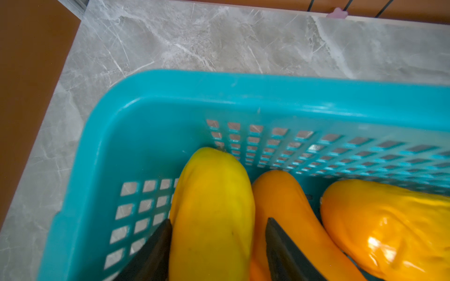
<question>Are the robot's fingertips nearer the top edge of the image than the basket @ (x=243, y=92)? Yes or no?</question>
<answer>No</answer>
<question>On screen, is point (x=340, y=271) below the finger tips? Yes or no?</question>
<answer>Yes</answer>
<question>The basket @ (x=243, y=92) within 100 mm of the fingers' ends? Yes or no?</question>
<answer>Yes</answer>
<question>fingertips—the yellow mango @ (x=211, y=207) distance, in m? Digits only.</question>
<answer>0.032</answer>
